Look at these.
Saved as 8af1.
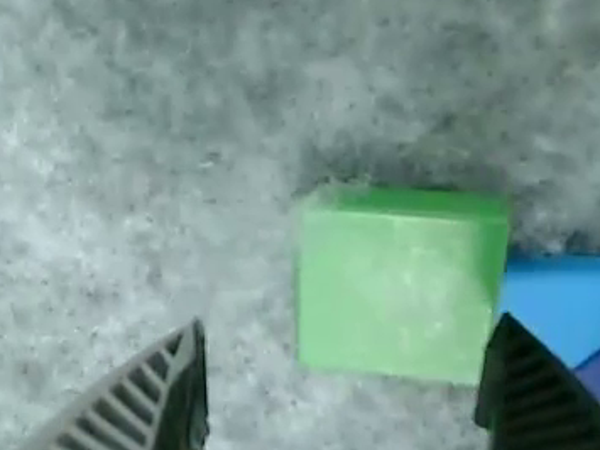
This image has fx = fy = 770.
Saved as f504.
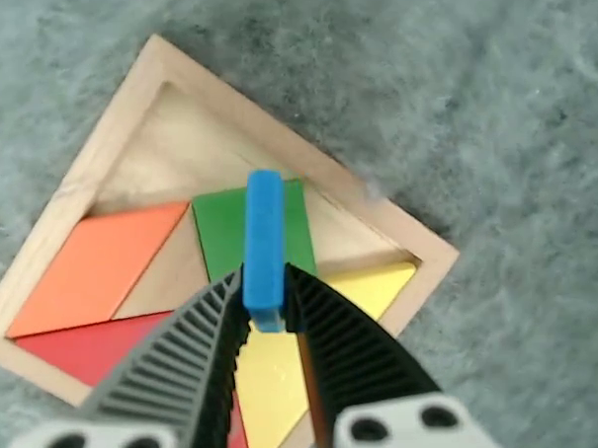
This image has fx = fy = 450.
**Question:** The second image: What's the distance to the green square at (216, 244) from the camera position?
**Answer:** About 143 millimetres.

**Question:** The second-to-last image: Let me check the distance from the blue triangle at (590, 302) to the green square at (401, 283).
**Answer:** About 35 millimetres.

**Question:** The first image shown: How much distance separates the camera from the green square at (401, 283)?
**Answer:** About 126 millimetres.

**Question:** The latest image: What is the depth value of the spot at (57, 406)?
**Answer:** About 159 millimetres.

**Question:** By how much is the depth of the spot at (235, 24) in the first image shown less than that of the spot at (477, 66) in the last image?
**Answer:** 33 millimetres.

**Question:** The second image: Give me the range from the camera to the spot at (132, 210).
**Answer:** About 144 millimetres.

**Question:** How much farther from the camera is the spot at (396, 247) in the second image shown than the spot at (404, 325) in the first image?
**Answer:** 25 millimetres.

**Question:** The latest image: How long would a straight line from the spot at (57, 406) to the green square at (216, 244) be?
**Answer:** About 84 millimetres.

